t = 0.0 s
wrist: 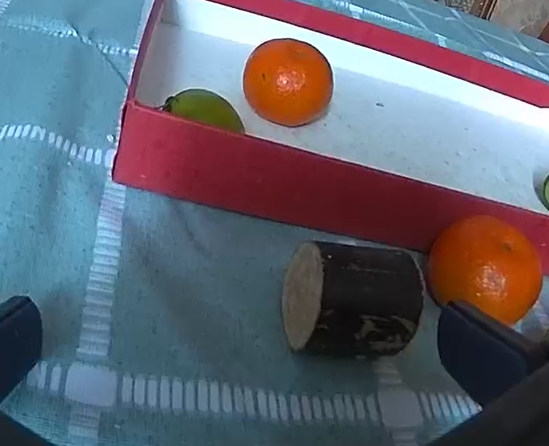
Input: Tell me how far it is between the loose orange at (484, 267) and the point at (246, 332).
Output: Approximately 9 centimeters
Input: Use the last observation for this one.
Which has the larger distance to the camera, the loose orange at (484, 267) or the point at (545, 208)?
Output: The point at (545, 208)
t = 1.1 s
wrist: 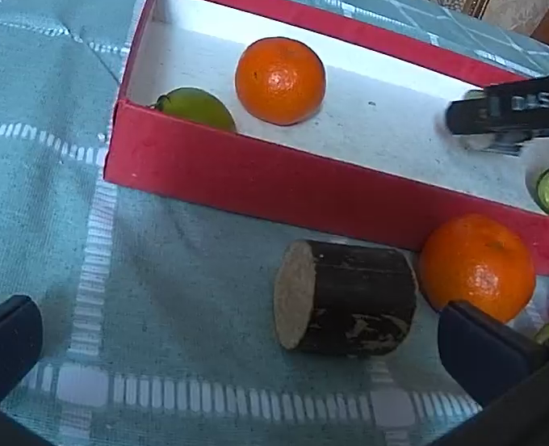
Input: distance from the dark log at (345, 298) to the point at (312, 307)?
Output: Approximately 1 centimeter
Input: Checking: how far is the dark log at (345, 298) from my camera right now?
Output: Approximately 17 centimeters
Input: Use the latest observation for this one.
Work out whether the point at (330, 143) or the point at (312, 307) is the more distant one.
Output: The point at (330, 143)
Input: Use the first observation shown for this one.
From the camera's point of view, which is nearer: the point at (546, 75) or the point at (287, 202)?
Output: The point at (287, 202)
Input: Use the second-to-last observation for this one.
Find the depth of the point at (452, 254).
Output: Approximately 21 centimeters
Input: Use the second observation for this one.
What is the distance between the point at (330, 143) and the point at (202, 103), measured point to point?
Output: Approximately 9 centimeters
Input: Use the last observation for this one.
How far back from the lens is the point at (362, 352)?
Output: Approximately 18 centimeters
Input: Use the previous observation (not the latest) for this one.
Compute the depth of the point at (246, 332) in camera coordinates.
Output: Approximately 18 centimeters
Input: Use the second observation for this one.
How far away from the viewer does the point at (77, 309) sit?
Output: Approximately 17 centimeters
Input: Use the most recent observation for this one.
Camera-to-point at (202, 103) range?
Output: Approximately 22 centimeters
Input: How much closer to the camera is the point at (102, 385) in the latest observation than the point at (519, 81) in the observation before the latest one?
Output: 26 centimeters
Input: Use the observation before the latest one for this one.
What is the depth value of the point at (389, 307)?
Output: Approximately 17 centimeters
